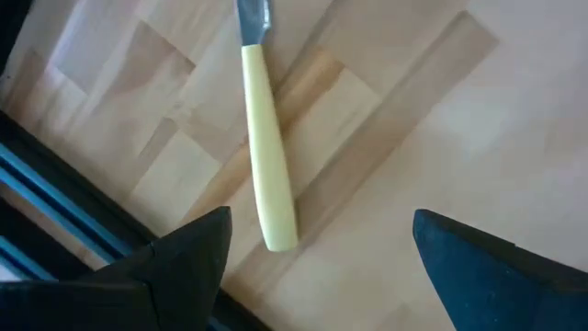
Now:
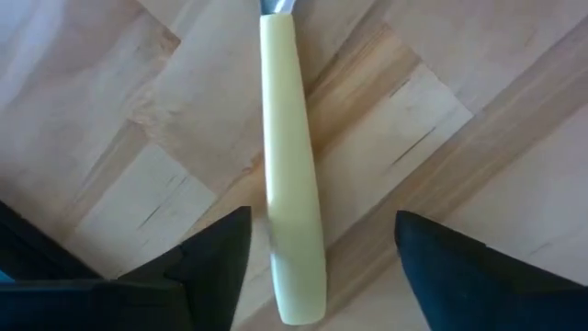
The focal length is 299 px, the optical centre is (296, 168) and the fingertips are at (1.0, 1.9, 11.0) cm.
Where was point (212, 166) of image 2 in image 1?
[218, 144]
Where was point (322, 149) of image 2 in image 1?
[287, 129]
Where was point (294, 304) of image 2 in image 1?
[276, 236]
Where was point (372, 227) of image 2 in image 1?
[326, 180]
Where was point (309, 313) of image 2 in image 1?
[287, 242]
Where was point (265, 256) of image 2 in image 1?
[255, 206]
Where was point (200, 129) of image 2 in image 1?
[209, 120]
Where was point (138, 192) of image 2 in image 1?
[171, 164]
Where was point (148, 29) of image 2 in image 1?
[177, 59]
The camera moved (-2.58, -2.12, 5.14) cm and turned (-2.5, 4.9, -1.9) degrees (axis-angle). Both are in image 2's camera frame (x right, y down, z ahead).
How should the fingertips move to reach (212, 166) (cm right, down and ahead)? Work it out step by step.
In image 1: (218, 144)
Lens distortion: small
With the camera's turn undone = (218, 144) rotated by (2.5, -4.9, 1.9) degrees = (191, 127)
Shift in y = 127 - 166 = -39 px
Pixels from centre = 127 - 168 = -41 px
Depth = (focal length · move down - pixels from centre · move ahead) / shift = (299 · (-2.12) - (-41) · 5.14) / (-39) = (-633.88 - (-210.74)) / (-39) = -423.14 / (-39) = 10.8 cm
Right of the camera = (x - centre x) · depth / focal length = (212 - 296) · 10.8 / 299 = -3.0 cm
Down from the camera = (y - centre y) · depth / focal length = (166 - 168) · 10.8 / 299 = -0.1 cm
Offset = (right, down, depth) - fingertips = (-3.0, -0.1, 10.8) - (1.0, 1.9, 11.0) = (-4.0, -2.0, -0.2) cm
Between the fingers? no
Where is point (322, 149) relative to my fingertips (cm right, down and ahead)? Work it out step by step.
In image 1: (287, 129)
Lens distortion: small
With the camera's turn undone = (287, 129) rotated by (2.5, -4.9, 1.9) degrees = (263, 115)
Shift in x = 263 - 322 = -59 px
Pixels from centre = 263 - 296 = -33 px
Depth = (focal length · move right - pixels from centre · move ahead) / shift = (299 · (-2.58) - (-33) · 5.14) / (-59) = (-771.42 - (-169.62)) / (-59) = -601.8 / (-59) = 10.2 cm
Right of the camera = (x - centre x) · depth / focal length = (322 - 296) · 10.2 / 299 = 0.9 cm
Down from the camera = (y - centre y) · depth / focal length = (149 - 168) · 10.2 / 299 = -0.6 cm
Offset = (right, down, depth) - fingertips = (0.9, -0.6, 10.2) - (1.0, 1.9, 11.0) = (-0.1, -2.5, -0.8) cm
Between the fingers? no
